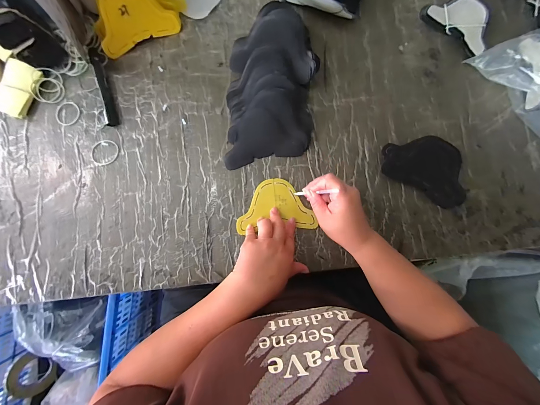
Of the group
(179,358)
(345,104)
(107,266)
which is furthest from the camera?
(345,104)

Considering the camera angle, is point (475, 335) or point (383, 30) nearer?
point (475, 335)

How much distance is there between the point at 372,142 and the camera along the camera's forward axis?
450mm

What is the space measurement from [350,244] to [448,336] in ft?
0.533

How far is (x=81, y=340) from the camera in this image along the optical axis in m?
0.648

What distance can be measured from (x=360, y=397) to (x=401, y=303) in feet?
0.550

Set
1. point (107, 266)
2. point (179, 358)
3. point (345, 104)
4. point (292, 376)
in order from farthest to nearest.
point (345, 104), point (107, 266), point (179, 358), point (292, 376)

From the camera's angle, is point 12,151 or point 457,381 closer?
point 457,381

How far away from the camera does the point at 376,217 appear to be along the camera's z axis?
434 mm

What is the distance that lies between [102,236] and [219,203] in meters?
0.204

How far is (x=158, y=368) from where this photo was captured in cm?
30.7

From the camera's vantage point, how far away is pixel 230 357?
0.272m

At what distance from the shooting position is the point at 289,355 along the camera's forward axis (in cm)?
26.4

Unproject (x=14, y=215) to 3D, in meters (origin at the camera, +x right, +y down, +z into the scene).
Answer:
(-0.432, 0.021, 0.416)

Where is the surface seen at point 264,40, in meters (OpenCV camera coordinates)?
(-0.009, -0.274, 0.414)

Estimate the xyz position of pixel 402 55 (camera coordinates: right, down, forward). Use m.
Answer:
(0.253, -0.282, 0.469)

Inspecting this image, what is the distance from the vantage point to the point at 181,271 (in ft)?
1.354

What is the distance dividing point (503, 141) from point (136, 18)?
0.685 meters

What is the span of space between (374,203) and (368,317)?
201mm

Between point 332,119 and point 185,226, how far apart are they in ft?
1.069

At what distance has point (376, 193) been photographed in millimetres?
439

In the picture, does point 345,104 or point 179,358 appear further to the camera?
point 345,104

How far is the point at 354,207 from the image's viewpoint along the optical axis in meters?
0.346
